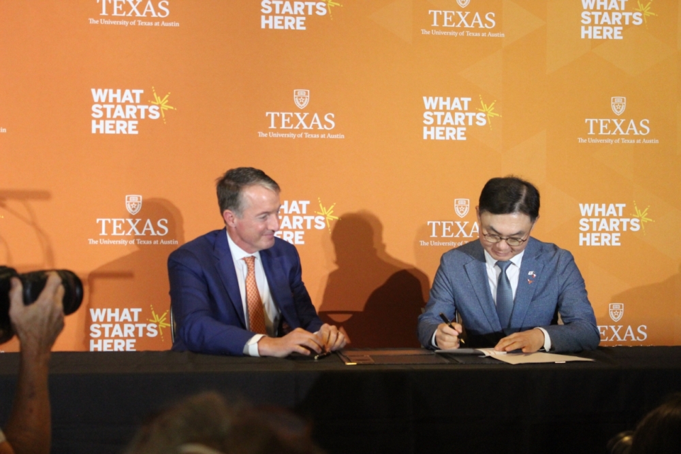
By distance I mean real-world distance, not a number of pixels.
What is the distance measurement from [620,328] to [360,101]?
216 cm

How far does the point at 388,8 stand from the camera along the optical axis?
11.8 feet

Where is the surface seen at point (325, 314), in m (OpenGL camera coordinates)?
(-0.09, -0.52, -3.63)

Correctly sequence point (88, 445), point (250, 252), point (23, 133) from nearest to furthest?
point (88, 445) → point (250, 252) → point (23, 133)

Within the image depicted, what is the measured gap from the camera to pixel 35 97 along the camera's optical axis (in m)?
3.35

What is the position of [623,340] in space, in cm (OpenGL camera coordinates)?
(178, -72, -382)

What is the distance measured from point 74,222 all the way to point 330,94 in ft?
5.34

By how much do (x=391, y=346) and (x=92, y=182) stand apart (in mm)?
1969

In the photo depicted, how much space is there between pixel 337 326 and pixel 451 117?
1433 mm

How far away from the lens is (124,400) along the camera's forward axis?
165 centimetres

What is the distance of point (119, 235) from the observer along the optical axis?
3.44 meters

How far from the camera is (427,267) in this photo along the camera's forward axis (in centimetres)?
367

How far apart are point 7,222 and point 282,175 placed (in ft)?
5.03

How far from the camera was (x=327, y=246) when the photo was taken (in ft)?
11.8

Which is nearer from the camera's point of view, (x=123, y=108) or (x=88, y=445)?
(x=88, y=445)

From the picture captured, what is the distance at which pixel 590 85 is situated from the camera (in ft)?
12.3

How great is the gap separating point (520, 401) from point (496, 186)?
0.92 m

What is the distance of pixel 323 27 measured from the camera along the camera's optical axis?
3.57 metres

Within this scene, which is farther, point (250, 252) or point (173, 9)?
point (173, 9)

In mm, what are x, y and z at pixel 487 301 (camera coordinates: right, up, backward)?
(602, -306, -2477)

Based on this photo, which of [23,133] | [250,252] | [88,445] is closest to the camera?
[88,445]

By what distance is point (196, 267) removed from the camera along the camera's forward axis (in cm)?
240
